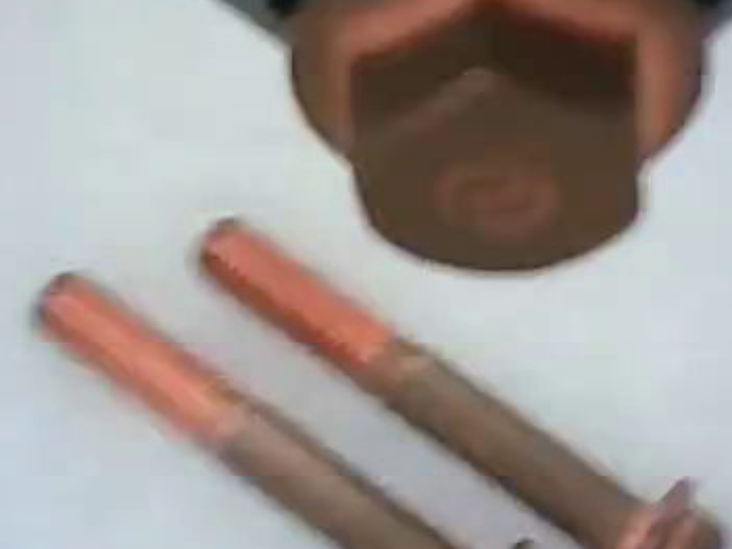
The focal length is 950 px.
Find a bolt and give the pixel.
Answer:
[491,120]

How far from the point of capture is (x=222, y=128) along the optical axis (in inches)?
10.14

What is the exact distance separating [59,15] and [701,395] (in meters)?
0.206

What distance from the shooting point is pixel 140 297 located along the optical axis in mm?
260

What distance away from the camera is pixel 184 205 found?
259 millimetres

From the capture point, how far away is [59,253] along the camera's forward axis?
0.838 ft

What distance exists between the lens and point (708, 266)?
0.911ft

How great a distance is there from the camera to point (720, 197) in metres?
0.276

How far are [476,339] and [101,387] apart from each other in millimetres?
106

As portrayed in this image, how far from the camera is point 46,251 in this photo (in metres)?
0.255

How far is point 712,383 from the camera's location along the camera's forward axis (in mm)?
282

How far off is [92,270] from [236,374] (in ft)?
0.164

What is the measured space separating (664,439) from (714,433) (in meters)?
0.014

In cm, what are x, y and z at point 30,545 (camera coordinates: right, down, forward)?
(-9.5, 7.8, 26.2)

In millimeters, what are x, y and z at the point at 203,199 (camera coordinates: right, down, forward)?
(-45, -21, 259)
